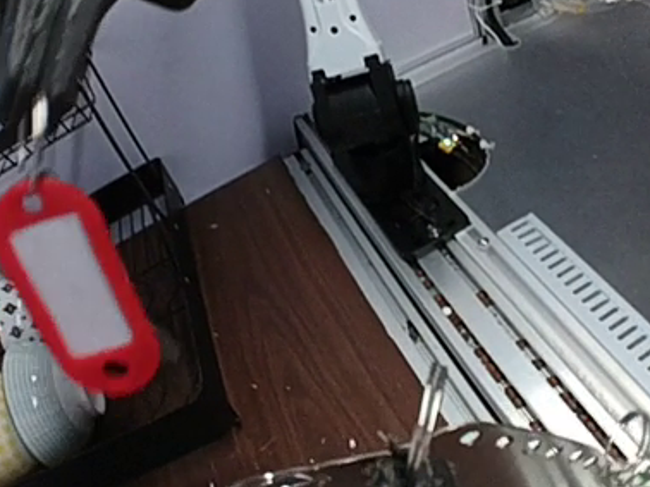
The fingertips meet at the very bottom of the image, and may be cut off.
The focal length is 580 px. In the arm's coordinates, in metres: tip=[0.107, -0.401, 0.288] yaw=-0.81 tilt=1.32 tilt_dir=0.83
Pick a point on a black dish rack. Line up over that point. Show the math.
Black dish rack: at (147, 429)
Where the gripper would land: below the image
Offset right in the image ≈ -0.251 m
Offset up in the image ≈ 0.123 m
Image right, in the arm's axes = (cos(yaw), sin(yaw)) = (cos(-0.81), sin(-0.81)) = (0.689, -0.724)
Image up, in the arm's axes = (-sin(yaw), cos(yaw)) = (0.724, 0.689)
Move = offset right · image right + offset up · image up = -0.251 · (0.689, -0.724) + 0.123 · (0.724, 0.689) = (-0.084, 0.266) m
New position = tip + move = (0.107, -0.401) + (-0.084, 0.266) = (0.023, -0.135) m
Distance to move = √((-0.084)² + 0.266²) = 0.279 m
Lined up before moving (within 0.02 m)? 0.279 ≥ 0.02, so no
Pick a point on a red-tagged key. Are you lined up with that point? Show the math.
Red-tagged key: at (55, 252)
Where the gripper would land: below the image
Offset right in the image ≈ -0.046 m
Offset up in the image ≈ 0.017 m
Image right, in the arm's axes = (cos(yaw), sin(yaw)) = (cos(-0.81), sin(-0.81)) = (0.689, -0.724)
Image up, in the arm's axes = (-sin(yaw), cos(yaw)) = (0.724, 0.689)
Move = offset right · image right + offset up · image up = -0.046 · (0.689, -0.724) + 0.017 · (0.724, 0.689) = (-0.019, 0.045) m
New position = tip + move = (0.107, -0.401) + (-0.019, 0.045) = (0.088, -0.356) m
Distance to move = √((-0.019)² + 0.045²) = 0.049 m
Lined up (within 0.02 m)? 0.049 ≥ 0.02, so no
